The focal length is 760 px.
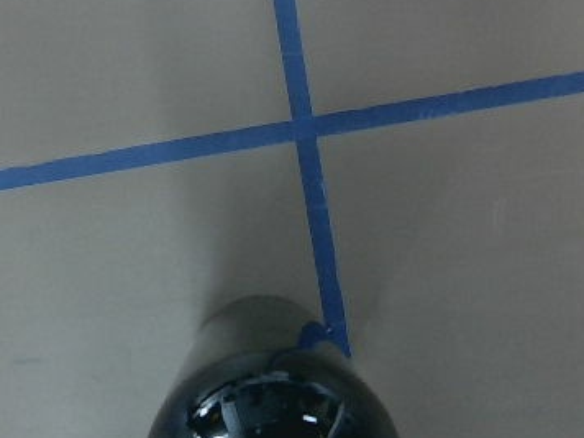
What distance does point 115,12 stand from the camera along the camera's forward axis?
34.8 centimetres

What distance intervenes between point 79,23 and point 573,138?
0.771ft

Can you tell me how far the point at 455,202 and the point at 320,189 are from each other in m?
0.06

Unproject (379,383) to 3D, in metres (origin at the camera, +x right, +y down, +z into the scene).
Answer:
(0.041, 0.077, 0.358)

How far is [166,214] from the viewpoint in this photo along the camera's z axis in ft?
1.15

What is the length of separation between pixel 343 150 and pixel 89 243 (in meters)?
0.13

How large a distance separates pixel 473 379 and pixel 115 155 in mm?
197

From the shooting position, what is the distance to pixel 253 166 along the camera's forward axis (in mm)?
353

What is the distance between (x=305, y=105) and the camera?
35.4 cm

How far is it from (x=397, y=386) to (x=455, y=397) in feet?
0.09

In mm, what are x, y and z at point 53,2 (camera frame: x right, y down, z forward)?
(-111, -100, 346)

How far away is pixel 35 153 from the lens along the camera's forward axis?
34.7cm

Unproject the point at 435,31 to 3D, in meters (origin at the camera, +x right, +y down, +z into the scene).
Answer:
(0.066, -0.087, 0.356)

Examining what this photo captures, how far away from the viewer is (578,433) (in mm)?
364

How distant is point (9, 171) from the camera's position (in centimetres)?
34.6

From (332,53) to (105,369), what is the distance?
0.18 metres

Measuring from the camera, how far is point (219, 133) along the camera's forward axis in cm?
35.1

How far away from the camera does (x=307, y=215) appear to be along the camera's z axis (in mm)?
355
